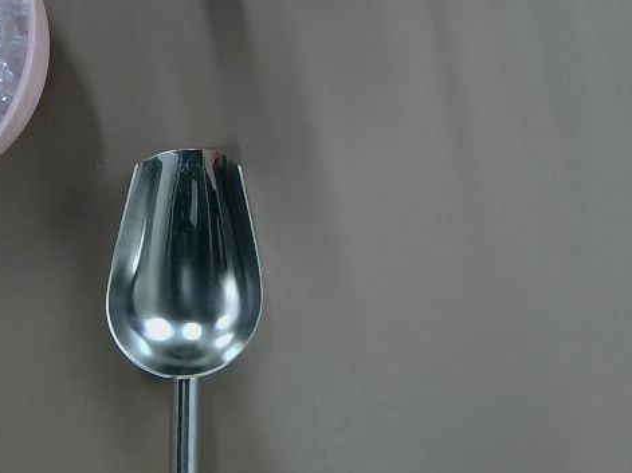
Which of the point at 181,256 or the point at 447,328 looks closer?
the point at 181,256

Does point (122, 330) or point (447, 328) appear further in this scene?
point (447, 328)

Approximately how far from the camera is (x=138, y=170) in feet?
1.300

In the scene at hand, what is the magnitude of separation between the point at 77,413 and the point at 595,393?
35.6 cm

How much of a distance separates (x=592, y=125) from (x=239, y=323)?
0.893 feet

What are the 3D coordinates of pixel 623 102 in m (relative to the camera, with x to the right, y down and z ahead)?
(0.209, -0.092, 0.426)

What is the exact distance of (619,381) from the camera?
1.441ft

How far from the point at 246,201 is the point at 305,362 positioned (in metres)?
0.120

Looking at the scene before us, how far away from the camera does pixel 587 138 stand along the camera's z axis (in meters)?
0.427

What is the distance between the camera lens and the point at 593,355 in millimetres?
438

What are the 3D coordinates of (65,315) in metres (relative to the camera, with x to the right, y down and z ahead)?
(-0.173, 0.054, 0.425)

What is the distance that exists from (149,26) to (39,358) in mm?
241

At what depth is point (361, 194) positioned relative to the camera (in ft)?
1.394

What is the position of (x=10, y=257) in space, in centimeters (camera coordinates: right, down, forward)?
(-21.0, 1.5, 42.0)

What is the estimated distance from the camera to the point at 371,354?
1.420 feet

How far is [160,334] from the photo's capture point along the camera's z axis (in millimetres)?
378

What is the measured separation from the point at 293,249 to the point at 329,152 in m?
0.072

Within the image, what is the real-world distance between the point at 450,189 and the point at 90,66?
260 millimetres

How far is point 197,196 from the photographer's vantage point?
400mm

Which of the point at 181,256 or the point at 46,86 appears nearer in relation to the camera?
the point at 181,256

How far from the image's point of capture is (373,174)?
1.392 ft
